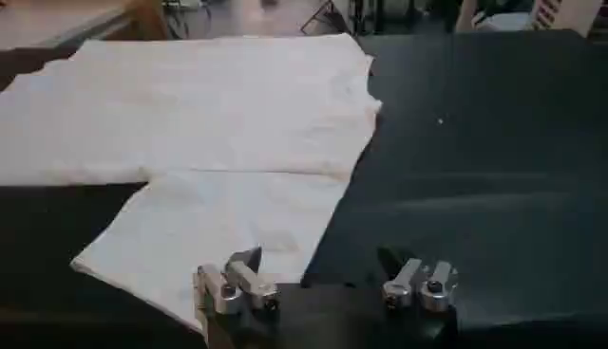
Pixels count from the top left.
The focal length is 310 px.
> Quick one: pixel <589, 170> nearer the lens than pixel <554, 98>? (Y/N)
Y
> Please tell me the depth of pixel <530, 170> as seen from the camera. No need to be exact. Write numbers in words.
twelve inches
> Pixel <459, 54> and pixel <317, 233>: which is further from the camera?
pixel <459, 54>
> Is pixel <483, 155> less than 5.8 inches away from where the picture was taken? (Y/N)
N
